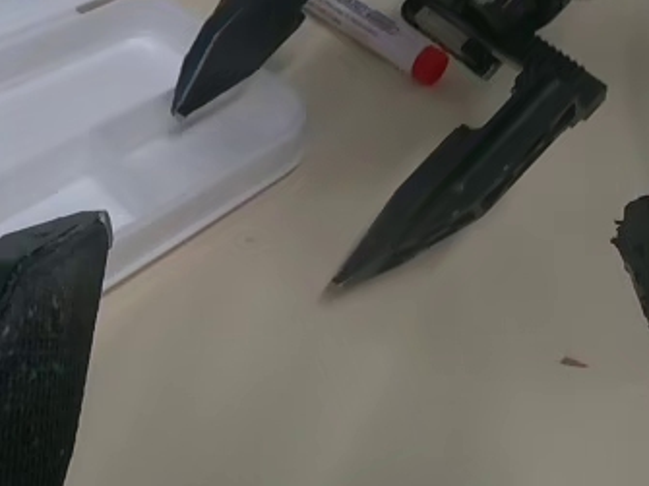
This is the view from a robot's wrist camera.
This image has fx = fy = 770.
**Question:** camera to the red marker at pixel (334,6) distance pls
No need to be exact.
**Answer:** 31 cm

**Question:** What is the distance between the camera and the spot at pixel (349,465)? No need to be exact.
**Answer:** 19 cm

**Question:** Next, the distance between the spot at pixel (349,465) and the red marker at pixel (334,6). No need to be exact.
**Answer:** 19 cm

**Question:** Say the depth of the spot at pixel (49,227). No need to be exact.
**Answer:** 9 cm

**Question:** Under 10 cm from the camera, the spot at pixel (140,304)? (Y/N)
**Answer:** N

**Question:** Which of the spot at pixel (152,49) and the spot at pixel (8,165) is at the greater distance from the camera?
**Answer:** the spot at pixel (152,49)

**Question:** Looking at this photo, what's the depth of the spot at pixel (105,95)? No need to be exact.
**Answer:** 26 cm

**Question:** Give me the depth of the spot at pixel (163,33). No need to be exact.
**Answer:** 29 cm

